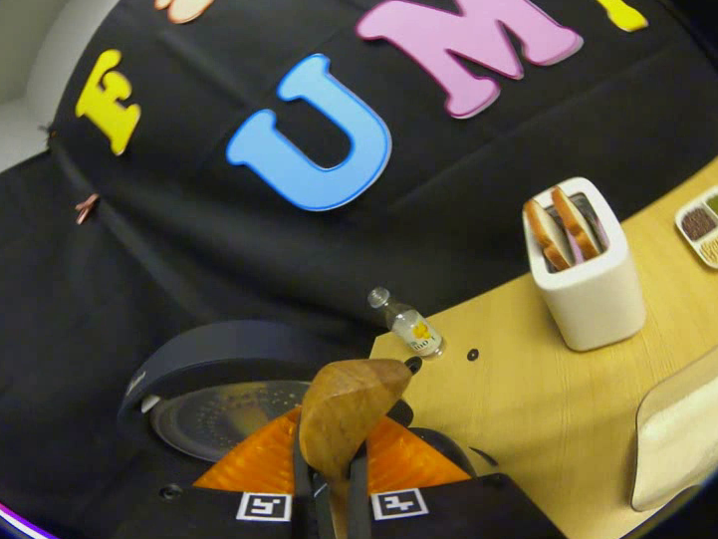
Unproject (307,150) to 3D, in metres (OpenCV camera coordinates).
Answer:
(-0.103, -0.280, 0.617)

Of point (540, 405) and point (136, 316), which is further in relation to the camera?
point (136, 316)

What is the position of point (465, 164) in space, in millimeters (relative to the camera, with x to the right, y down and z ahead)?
(214, -230, 574)

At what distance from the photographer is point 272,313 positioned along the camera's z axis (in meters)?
0.878

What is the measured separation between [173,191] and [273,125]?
0.355 meters

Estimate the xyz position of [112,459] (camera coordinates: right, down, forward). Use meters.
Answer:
(-0.595, 0.555, 0.469)

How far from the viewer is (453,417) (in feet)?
1.523

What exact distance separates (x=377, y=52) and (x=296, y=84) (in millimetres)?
182

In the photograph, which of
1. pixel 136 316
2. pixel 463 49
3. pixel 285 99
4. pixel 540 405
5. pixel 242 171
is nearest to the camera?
pixel 540 405

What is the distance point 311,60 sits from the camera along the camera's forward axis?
0.503m

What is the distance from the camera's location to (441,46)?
44.5 centimetres

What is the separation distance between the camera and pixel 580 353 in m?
0.377

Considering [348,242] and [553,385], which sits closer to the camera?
[553,385]

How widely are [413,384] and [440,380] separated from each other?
0.217 ft

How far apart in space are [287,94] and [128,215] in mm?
630

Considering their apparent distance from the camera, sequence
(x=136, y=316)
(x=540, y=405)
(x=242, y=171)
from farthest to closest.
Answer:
(x=136, y=316)
(x=242, y=171)
(x=540, y=405)

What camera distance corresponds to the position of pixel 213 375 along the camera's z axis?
153 millimetres

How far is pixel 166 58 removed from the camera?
1.666ft

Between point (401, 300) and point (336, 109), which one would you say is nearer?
point (336, 109)

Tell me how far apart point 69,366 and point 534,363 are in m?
1.025

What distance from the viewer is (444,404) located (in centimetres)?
50.4

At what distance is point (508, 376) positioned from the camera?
0.454m

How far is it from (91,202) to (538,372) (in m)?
1.260
